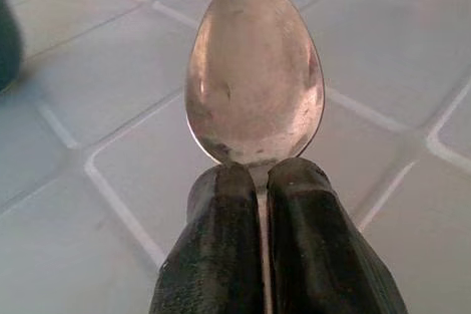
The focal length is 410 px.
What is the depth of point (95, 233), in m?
0.130
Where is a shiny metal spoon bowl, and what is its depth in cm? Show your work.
Location: (253, 73)
Edges: (187, 70), (322, 70)
Apparent size = 322 − 187 = 135 px
Physical size ≈ 4.1 cm
Depth = focal length × physical size ÷ apparent size = 410 × 4.1 ÷ 135 = 12.5 cm
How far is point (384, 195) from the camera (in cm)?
13.1
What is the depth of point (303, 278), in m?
0.062
